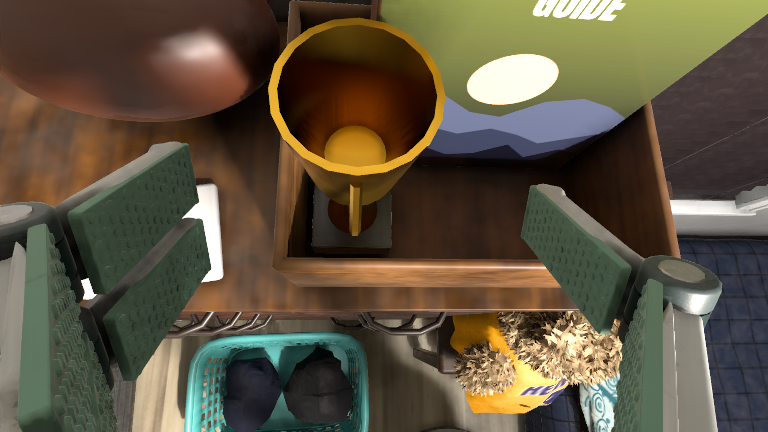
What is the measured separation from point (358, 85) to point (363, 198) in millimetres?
66

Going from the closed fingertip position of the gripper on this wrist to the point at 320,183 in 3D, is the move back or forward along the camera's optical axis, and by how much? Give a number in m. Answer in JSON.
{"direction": "forward", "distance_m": 0.054}

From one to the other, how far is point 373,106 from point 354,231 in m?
0.082

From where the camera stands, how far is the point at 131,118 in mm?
373

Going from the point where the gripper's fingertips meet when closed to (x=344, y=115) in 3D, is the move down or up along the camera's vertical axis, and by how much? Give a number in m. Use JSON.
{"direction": "up", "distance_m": 0.065}

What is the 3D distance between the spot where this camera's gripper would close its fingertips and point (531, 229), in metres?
0.072

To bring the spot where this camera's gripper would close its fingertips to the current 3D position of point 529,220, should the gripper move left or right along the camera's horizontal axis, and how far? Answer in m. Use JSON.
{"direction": "right", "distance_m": 0.072}

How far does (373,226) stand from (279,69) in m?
0.215

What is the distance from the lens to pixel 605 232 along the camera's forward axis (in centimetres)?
14.0

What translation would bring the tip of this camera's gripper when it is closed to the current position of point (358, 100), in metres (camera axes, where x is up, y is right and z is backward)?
(0.071, -0.008, -0.072)

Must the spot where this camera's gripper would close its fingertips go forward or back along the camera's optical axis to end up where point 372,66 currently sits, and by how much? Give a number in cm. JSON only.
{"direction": "forward", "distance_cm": 4.9}

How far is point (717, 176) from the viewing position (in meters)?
1.141

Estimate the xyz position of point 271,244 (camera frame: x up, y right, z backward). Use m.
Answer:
(-0.029, -0.116, -0.418)

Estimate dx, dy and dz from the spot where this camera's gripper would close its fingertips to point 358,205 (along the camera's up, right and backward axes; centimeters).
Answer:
(0.6, -0.5, -2.8)

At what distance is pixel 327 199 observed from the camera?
39.1 cm

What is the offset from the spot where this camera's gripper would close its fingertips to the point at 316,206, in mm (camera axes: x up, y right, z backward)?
(10, -57, -213)

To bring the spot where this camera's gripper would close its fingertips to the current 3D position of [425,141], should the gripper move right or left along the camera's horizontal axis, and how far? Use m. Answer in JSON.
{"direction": "right", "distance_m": 0.027}

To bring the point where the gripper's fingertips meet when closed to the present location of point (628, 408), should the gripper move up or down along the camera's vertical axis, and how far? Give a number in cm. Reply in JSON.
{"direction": "down", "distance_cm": 3.8}

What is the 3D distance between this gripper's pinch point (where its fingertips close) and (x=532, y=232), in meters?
0.073

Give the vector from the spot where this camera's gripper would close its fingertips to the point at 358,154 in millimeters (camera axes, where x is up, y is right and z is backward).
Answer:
(41, -9, -87)
